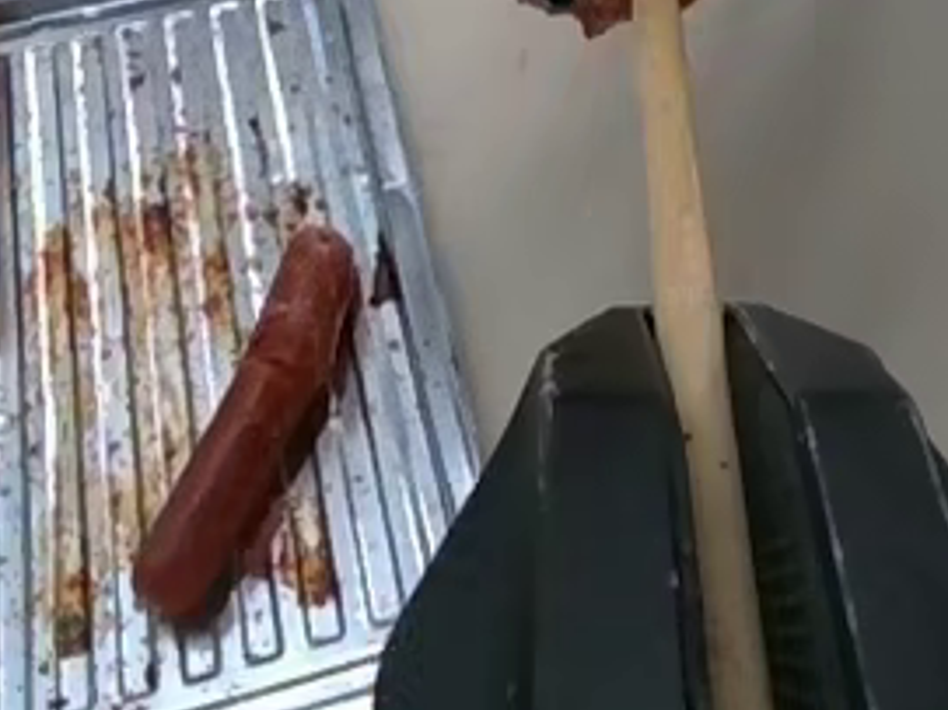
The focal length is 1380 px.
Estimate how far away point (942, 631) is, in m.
0.06
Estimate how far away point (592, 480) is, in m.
0.07
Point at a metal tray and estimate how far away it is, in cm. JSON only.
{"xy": [183, 99], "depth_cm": 34.8}
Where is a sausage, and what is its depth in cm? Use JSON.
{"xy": [253, 449], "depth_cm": 27.2}
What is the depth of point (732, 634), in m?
0.07
